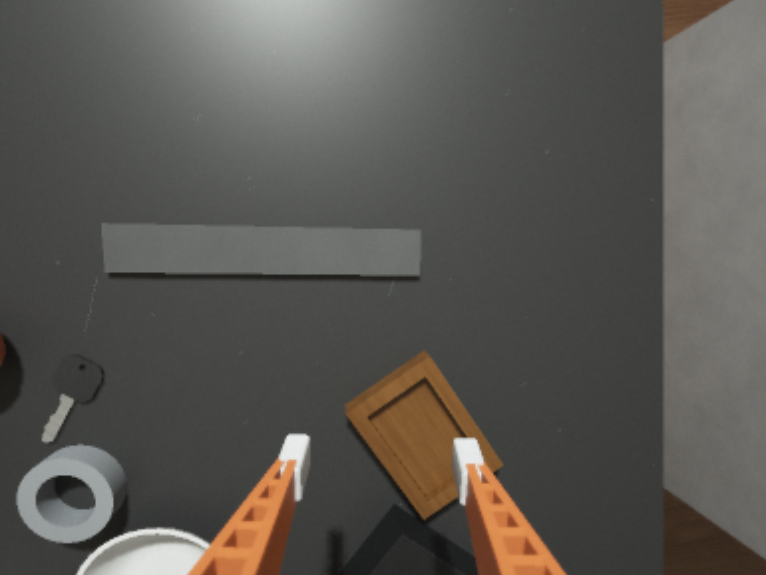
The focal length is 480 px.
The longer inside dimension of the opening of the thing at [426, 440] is 0.07 m.
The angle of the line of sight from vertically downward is 8 degrees.
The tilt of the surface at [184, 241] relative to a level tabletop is 0 degrees.
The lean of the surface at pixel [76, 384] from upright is 90 degrees.
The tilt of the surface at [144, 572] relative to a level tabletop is 0 degrees.
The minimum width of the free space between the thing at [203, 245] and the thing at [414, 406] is 0.05 m.
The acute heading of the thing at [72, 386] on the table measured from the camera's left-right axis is 60 degrees.
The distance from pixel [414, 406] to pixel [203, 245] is 0.16 m.
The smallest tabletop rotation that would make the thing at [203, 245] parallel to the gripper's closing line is 0 degrees.
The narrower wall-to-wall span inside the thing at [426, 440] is 0.04 m.
